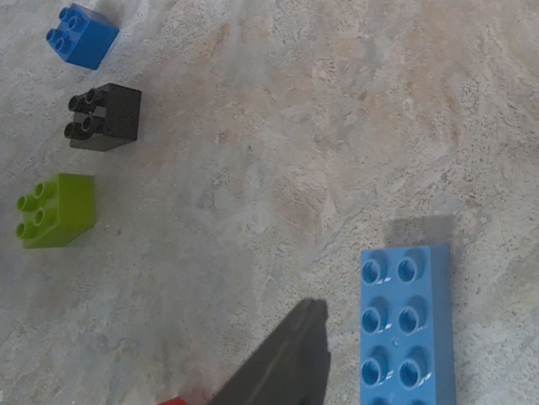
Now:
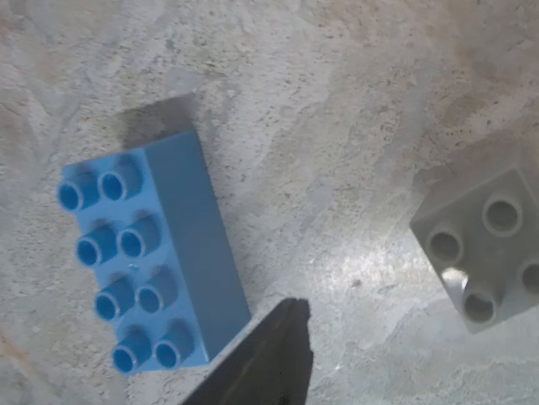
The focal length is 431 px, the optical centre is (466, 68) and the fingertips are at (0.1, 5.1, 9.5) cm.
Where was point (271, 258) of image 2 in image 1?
[487, 370]
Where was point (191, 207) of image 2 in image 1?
[442, 305]
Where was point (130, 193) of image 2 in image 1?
[416, 278]
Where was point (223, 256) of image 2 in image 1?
[450, 357]
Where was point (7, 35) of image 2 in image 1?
[327, 152]
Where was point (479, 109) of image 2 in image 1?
out of view
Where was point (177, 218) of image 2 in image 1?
[436, 309]
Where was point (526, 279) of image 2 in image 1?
out of view
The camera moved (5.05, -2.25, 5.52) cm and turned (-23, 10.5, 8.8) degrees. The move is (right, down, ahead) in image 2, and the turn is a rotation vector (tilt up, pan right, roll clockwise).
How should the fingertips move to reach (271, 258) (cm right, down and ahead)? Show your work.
Same point in image 1: (487, 370)
Lens distortion: small
Corrected for the turn = (487, 370) rotated by (23, -10.5, -8.8) degrees = (437, 160)
Parallax in x = 437 - 271 = 166 px
Pixels from centre = 437 - 466 = -29 px
Depth = (focal length * move right - pixels from centre * move ahead) / parallax = (431 * 5.05 - (-29) * 5.52) / 166 = (2176.55 - (-160.08)) / 166 = 2336.63 / 166 = 14.1 cm
Right of the camera ~ -6.4 cm
Down from the camera ~ 5.8 cm
Offset = (right, down, depth) - fingertips = (-6.4, 5.8, 14.1) - (0.1, 5.1, 9.5) = (-6.5, 0.7, 4.6) cm
Between the fingers? no
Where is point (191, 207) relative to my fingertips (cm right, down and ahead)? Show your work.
Same point in image 1: (442, 305)
Lens distortion: small
Corrected for the turn = (442, 305) rotated by (23, -10.5, -8.8) degrees = (389, 121)
Parallax in x = 389 - 191 = 198 px
Pixels from centre = 389 - 466 = -77 px
Depth = (focal length * move right - pixels from centre * move ahead) / parallax = (431 * 5.05 - (-77) * 5.52) / 198 = (2176.55 - (-425.04)) / 198 = 2601.59 / 198 = 13.1 cm
Right of the camera ~ -8.3 cm
Down from the camera ~ 3.9 cm
Offset = (right, down, depth) - fingertips = (-8.3, 3.9, 13.1) - (0.1, 5.1, 9.5) = (-8.4, -1.2, 3.6) cm
Between the fingers? no
